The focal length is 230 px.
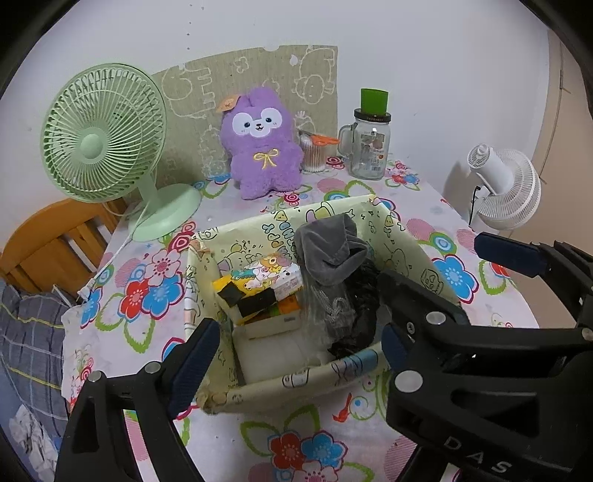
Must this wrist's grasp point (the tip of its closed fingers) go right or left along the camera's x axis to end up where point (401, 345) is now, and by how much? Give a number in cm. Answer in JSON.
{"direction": "right", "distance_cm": 3.9}

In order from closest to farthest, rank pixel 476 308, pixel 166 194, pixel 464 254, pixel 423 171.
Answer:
pixel 476 308 < pixel 464 254 < pixel 166 194 < pixel 423 171

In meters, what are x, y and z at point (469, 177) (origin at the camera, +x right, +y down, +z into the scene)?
(0.662, -0.320, 0.660)

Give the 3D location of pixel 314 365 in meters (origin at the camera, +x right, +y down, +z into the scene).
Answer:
(0.013, 0.091, 0.181)

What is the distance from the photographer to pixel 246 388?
0.371 feet

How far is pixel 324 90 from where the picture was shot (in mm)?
398

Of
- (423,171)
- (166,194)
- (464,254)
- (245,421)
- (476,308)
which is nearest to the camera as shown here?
(245,421)

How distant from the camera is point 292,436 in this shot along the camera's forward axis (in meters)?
0.163

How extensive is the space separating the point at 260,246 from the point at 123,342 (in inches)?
9.19

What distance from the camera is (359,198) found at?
228 mm

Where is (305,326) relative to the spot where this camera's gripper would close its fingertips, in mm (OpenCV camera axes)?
(6, 23, 58)

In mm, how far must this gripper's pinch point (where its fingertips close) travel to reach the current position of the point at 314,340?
68

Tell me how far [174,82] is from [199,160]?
7.90 inches

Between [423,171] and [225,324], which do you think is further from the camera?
[423,171]

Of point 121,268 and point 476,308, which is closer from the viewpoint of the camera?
point 476,308

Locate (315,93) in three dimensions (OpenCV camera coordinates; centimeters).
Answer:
(3.7, -36.1, 40.1)

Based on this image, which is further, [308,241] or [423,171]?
[423,171]

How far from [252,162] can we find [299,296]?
0.271 meters

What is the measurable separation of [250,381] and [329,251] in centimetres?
13.2

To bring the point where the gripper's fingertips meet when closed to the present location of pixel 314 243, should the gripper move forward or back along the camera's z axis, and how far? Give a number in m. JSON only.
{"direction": "forward", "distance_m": 0.058}

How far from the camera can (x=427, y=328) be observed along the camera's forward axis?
0.209ft

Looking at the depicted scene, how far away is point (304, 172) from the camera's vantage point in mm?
468

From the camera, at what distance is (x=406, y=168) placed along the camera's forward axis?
0.474 meters

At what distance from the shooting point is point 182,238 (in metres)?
0.352

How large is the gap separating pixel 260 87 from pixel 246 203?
25.1 cm

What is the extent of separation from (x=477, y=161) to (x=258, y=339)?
0.706 m

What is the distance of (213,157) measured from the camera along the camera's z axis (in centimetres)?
45.8
